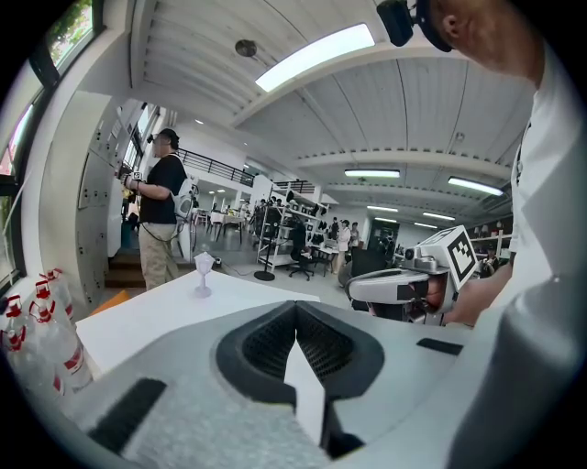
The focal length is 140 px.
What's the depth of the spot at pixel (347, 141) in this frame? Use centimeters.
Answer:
232 cm
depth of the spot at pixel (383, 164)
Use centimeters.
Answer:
264 cm
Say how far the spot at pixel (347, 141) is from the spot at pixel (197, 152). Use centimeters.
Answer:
653 cm
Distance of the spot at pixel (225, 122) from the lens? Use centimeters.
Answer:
198 cm
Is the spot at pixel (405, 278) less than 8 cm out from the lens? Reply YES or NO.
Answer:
NO
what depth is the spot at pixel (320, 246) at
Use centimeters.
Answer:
380 cm
